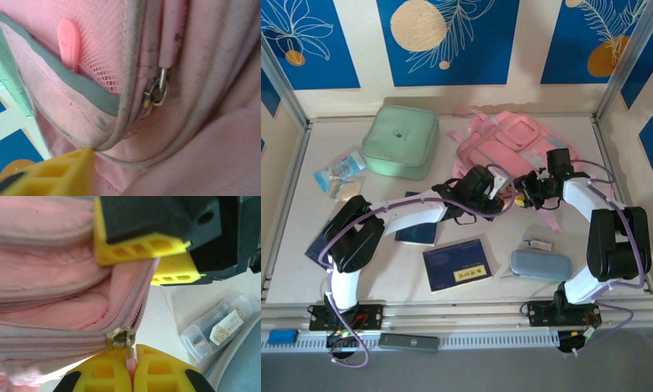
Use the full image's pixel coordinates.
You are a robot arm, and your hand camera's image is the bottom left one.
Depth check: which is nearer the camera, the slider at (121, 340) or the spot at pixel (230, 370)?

The slider at (121, 340)

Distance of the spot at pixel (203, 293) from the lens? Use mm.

244 millimetres

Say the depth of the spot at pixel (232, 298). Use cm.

24.8 centimetres

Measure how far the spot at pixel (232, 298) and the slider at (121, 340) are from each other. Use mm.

236 millimetres

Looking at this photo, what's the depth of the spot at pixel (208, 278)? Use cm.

10.2 centimetres

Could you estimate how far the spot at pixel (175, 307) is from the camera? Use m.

0.223 metres

